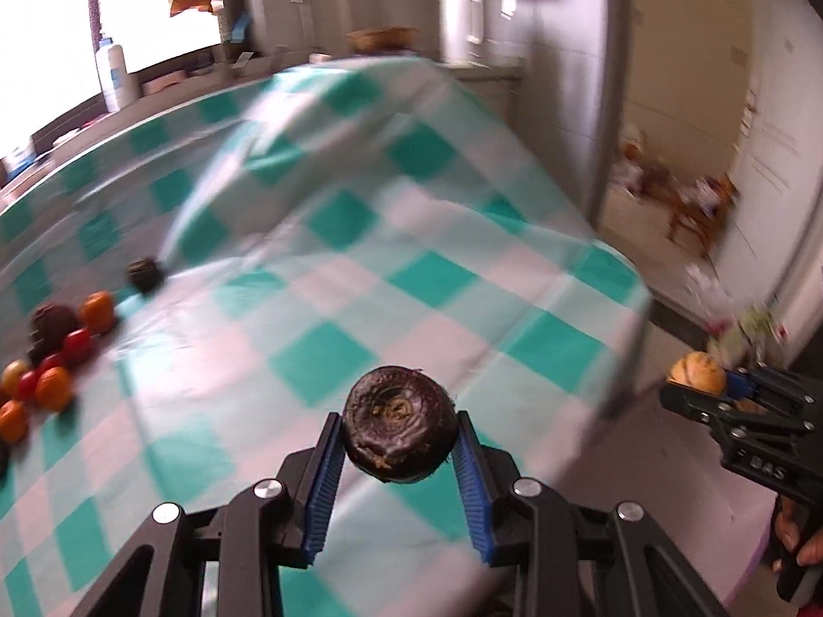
Input: Distance of the dark wrinkled fruit at (399, 415) from the lens, in m?
Output: 0.111
Input: Could you tell me the width of the dark wrinkled fruit at (399, 415), in m?
Output: 0.038
